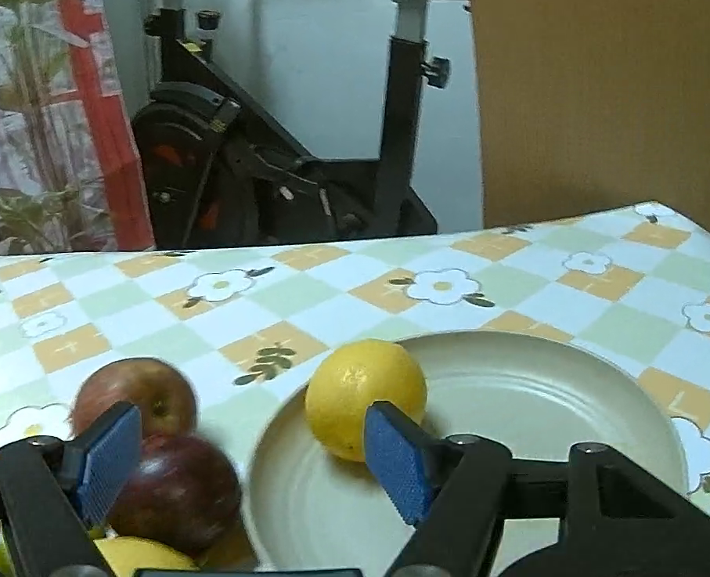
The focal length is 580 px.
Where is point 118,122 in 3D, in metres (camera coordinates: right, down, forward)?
(-0.505, -0.363, 1.160)

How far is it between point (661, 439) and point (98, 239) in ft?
3.877

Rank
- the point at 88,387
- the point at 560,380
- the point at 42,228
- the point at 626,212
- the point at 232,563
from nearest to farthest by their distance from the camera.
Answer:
the point at 232,563 < the point at 88,387 < the point at 560,380 < the point at 626,212 < the point at 42,228

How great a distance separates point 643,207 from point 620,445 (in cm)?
35.7

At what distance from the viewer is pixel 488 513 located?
75 mm

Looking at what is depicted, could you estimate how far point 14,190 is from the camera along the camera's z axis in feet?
3.246

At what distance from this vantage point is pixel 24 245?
1.029 m

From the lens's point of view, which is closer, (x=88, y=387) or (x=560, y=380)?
(x=88, y=387)

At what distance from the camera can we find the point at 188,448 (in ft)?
0.726

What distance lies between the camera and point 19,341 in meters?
0.408

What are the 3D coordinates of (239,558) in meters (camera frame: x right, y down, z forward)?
(-0.045, 0.116, 0.229)

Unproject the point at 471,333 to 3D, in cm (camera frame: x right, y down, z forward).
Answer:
(6.6, 2.5, 32.2)

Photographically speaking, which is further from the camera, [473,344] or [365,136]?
[365,136]

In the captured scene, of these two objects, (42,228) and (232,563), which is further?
(42,228)

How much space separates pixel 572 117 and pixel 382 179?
55.1cm

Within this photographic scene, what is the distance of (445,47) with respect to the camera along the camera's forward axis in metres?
1.150

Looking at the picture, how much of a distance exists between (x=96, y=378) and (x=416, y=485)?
0.213m

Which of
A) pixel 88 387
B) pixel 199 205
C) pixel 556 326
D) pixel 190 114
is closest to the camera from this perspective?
pixel 88 387

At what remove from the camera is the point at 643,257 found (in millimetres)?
436

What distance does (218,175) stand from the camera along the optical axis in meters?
1.245

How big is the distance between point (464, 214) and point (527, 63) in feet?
2.512

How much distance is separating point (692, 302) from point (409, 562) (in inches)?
15.26

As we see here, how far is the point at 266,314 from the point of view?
42.1 centimetres
